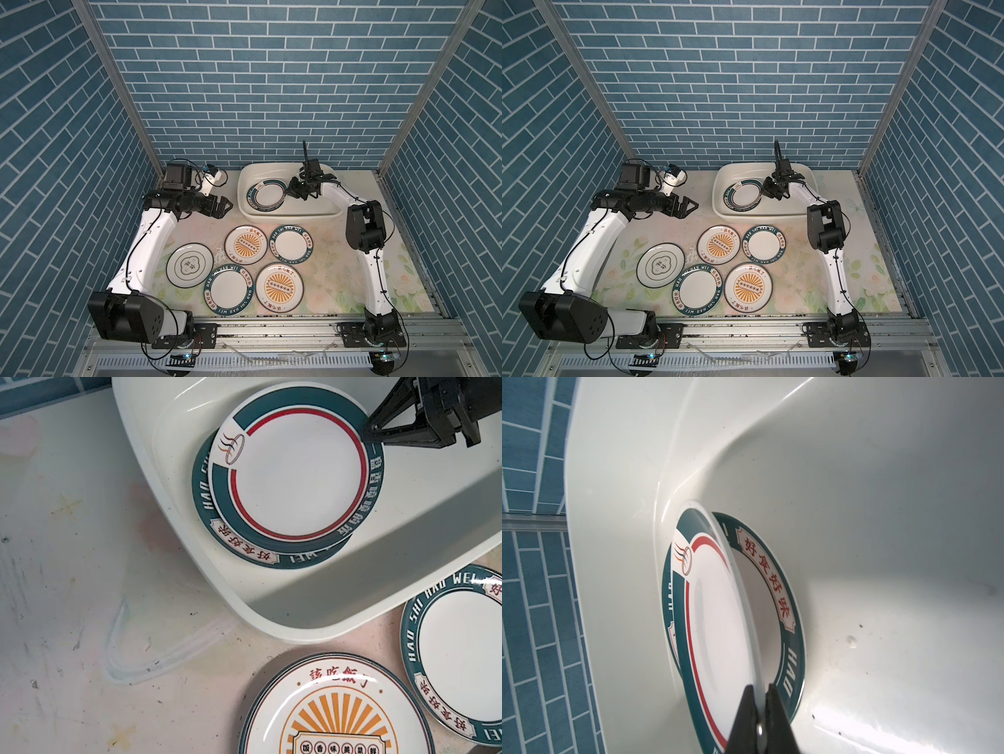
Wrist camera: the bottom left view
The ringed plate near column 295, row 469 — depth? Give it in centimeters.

approximately 40.5 centimetres

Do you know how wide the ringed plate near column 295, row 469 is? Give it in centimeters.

approximately 17.7 centimetres

